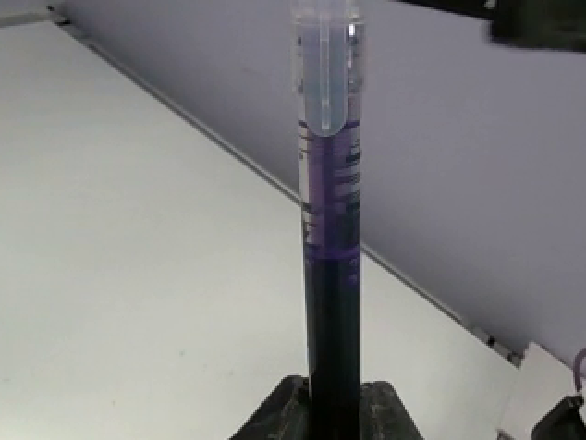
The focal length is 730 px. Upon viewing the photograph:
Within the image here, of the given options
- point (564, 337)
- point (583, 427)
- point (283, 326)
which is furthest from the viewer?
point (564, 337)

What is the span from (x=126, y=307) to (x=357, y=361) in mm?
513

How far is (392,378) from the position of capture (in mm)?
696

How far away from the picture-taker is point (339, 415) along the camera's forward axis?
127 millimetres

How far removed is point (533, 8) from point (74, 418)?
1.572ft

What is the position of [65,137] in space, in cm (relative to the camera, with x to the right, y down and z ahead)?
(-22.4, -7.9, 76.0)

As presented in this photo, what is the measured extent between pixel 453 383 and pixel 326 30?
2.229 ft

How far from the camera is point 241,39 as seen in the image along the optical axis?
2.950ft

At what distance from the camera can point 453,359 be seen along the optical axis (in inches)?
30.07

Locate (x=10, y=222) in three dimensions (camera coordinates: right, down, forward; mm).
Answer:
(-234, 4, 632)

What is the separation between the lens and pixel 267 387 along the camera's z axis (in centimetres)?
61.3

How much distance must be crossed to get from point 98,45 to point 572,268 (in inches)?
25.38

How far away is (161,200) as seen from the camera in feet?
2.468

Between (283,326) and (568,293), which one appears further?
(568,293)

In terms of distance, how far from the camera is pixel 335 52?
0.336 feet

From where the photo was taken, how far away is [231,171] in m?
0.856

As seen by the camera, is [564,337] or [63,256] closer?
[63,256]

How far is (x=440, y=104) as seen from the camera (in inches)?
32.16

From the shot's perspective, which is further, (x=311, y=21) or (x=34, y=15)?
(x=34, y=15)

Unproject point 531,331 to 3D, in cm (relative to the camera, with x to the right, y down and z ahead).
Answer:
(29.2, 13.6, 85.3)

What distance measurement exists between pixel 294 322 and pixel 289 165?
0.926 feet

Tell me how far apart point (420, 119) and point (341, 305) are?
737 millimetres

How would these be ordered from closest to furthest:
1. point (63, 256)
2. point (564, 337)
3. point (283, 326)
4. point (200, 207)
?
point (63, 256)
point (283, 326)
point (200, 207)
point (564, 337)
